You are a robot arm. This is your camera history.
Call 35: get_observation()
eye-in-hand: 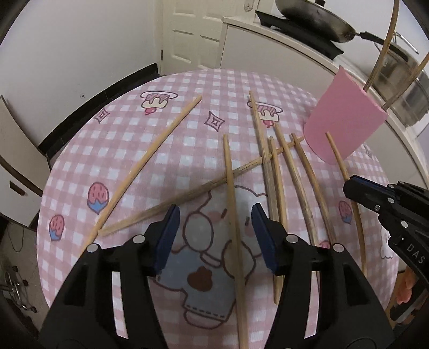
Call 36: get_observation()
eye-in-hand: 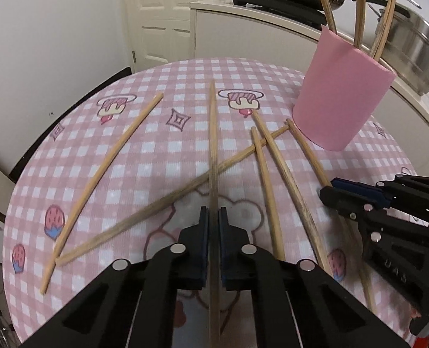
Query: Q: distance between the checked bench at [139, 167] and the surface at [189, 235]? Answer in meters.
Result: 0.083 metres.
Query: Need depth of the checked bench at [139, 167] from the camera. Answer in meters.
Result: 0.148 metres.
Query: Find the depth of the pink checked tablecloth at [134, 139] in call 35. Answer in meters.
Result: 0.166 metres.
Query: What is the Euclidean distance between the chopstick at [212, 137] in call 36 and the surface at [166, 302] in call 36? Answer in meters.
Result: 0.141 metres.
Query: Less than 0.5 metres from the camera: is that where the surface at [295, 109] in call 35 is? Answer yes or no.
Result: Yes.
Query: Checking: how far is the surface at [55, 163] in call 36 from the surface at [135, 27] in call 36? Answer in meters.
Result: 1.431 metres.
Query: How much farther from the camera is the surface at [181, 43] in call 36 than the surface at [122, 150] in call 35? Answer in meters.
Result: 0.814 metres.
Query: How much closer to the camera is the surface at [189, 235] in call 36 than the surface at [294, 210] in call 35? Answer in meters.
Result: 0.057 metres.
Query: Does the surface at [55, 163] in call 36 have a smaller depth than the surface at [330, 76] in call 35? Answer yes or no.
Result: Yes.
